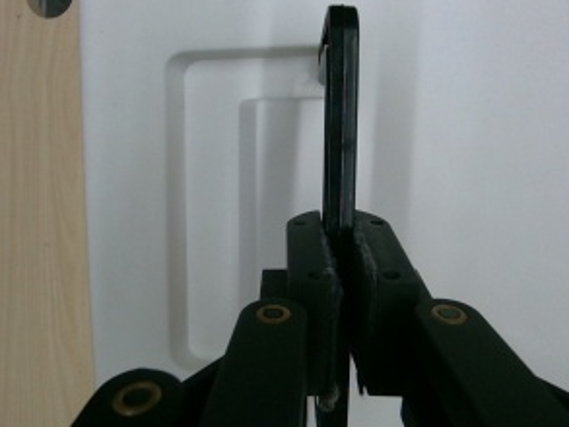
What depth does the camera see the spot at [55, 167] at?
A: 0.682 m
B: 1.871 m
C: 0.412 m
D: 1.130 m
C: 0.412 m
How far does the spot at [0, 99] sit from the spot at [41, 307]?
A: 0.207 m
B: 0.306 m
A: 0.207 m
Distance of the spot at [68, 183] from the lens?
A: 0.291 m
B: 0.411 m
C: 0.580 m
B: 0.411 m
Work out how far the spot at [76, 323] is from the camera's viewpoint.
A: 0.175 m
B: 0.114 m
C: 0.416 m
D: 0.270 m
C: 0.416 m
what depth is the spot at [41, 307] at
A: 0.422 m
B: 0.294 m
A: 0.422 m
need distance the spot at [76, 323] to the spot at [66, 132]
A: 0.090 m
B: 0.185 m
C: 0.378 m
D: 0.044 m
B: 0.185 m
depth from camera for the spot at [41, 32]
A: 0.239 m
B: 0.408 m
B: 0.408 m
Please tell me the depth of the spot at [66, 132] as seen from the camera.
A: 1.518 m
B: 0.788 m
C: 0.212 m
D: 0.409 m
D: 0.409 m
